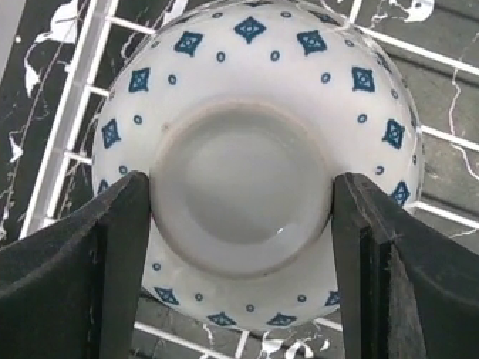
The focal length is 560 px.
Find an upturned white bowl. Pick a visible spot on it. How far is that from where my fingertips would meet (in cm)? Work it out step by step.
Where the fingertips would meet: pixel (244, 183), depth ≈ 14.9 cm
Upturned white bowl: pixel (246, 51), depth ≈ 15.5 cm
Ahead = object depth − fingertip depth = 15.5 − 14.9 = 0.6 cm
Right of the fingertips ≈ 0.0 cm
Down from the fingertips ≈ -3.6 cm
Total distance = √(ahead² + right² + down²) = √(0.6² + 0.0² + (-3.6)²) = 3.6 cm
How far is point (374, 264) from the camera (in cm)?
10.2
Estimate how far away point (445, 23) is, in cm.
24.2
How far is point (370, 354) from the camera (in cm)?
10.9
